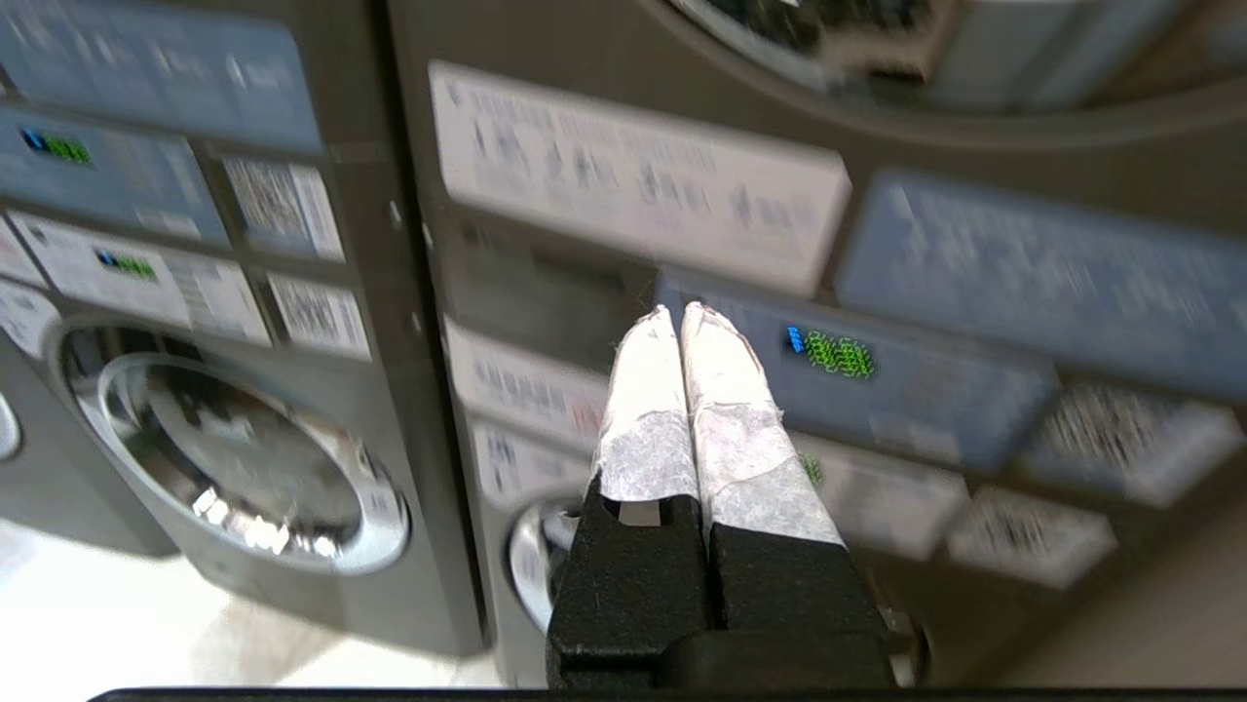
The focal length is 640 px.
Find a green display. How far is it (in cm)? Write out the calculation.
Pixel: (840, 355)
Endpoints: (786, 343), (874, 363)
Apparent span = √((874 - 786)² + (363 - 343)²) = 90 px
Real span ≈ 6.4 cm
Depth = focal length × real span / apparent span = 640 × 6.4 / 90 = 45.5 cm
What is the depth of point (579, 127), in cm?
41.3
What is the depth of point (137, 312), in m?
0.727
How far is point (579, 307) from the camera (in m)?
0.517
